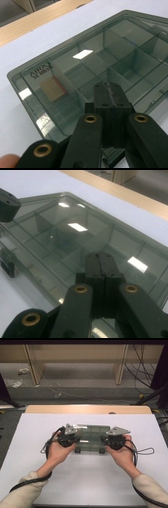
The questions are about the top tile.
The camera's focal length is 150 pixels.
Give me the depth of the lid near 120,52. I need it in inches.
8.7 inches
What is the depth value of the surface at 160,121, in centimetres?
17.9 centimetres
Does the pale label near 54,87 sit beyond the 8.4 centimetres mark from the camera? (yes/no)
yes
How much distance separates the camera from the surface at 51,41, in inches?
11.1 inches
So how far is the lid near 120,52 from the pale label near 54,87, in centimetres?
10.7 centimetres
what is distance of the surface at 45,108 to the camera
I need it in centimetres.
16.7 centimetres
